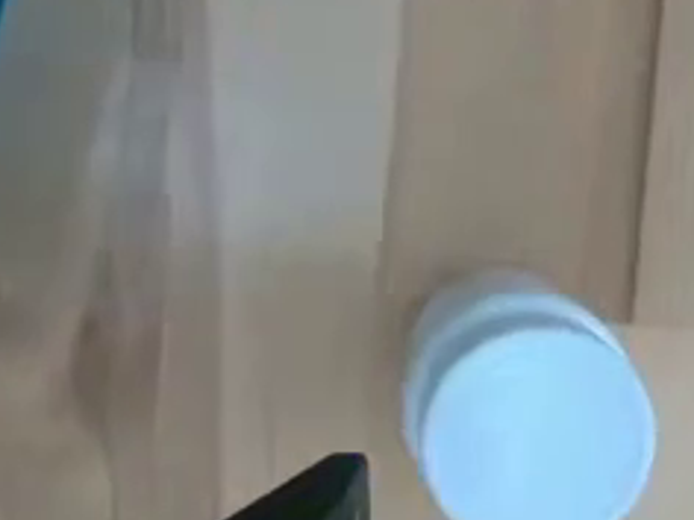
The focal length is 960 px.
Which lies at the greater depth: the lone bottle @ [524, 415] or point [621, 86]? point [621, 86]
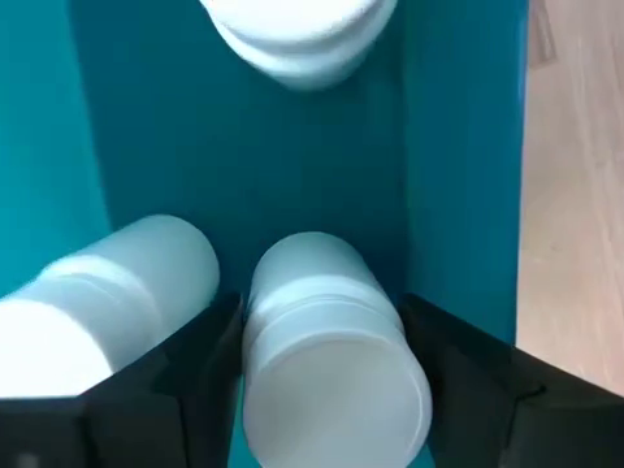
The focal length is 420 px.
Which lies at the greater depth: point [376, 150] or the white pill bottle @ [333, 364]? point [376, 150]
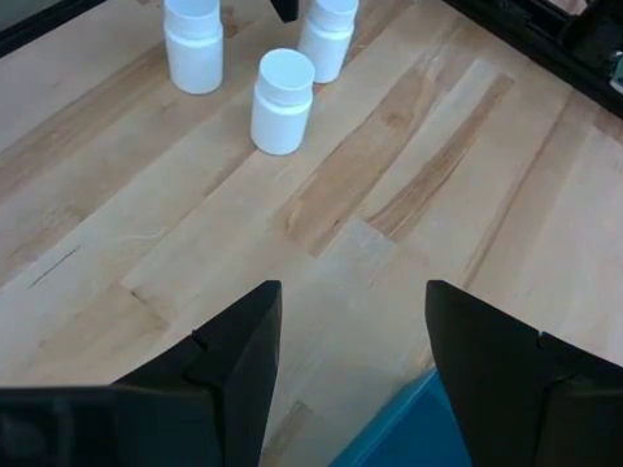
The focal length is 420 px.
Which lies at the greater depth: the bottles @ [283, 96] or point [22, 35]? point [22, 35]
